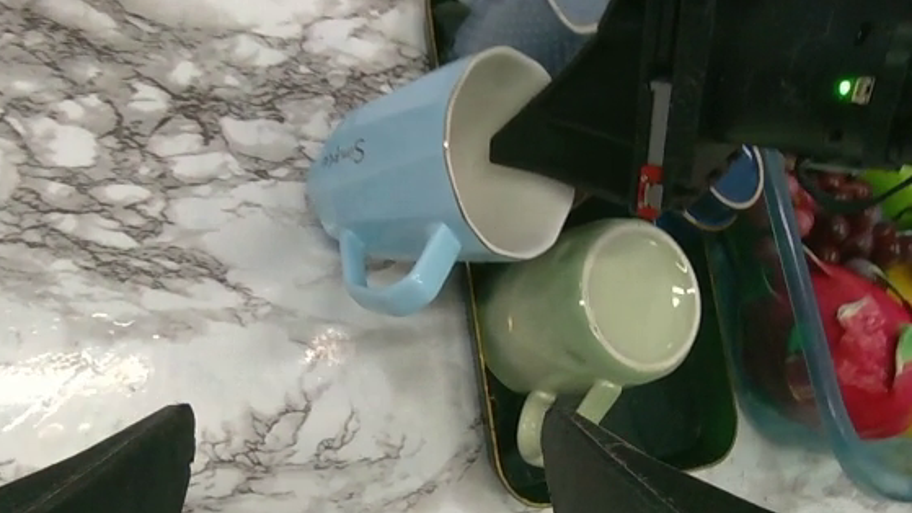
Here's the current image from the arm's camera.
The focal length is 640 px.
> Suppose you stand behind the camera facing the same way. Which shoulder, left or right, is the pale green mug located at <594, 317> closer to?
right
> After swapping the positions of the pale green mug located at <594, 317> and the handle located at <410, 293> in an editor, which side of the pale green mug located at <594, 317> is the handle on, left or right?
right
> With a dark bar growing down from the image's top, would the light blue mug located at <407, 185> stay uncovered longer than the handle?
no
> Treated as a south-up map, would the light blue mug located at <407, 185> lie to the north of the pale green mug located at <594, 317>?
no
> Would the black tray located at <681, 419> appear on the left or right if this photo were shown unmirrored?
right
